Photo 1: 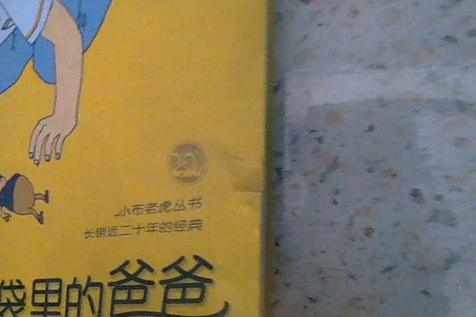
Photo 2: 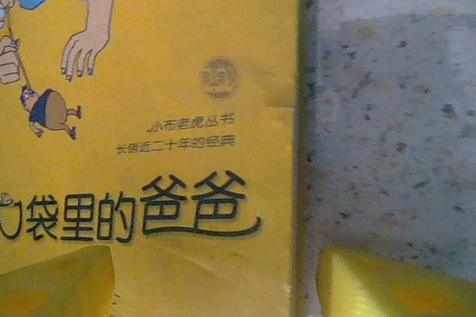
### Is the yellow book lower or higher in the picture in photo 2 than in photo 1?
Higher

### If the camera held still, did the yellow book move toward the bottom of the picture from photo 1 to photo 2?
No

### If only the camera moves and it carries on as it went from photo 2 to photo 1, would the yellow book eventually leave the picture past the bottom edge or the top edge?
The bottom edge

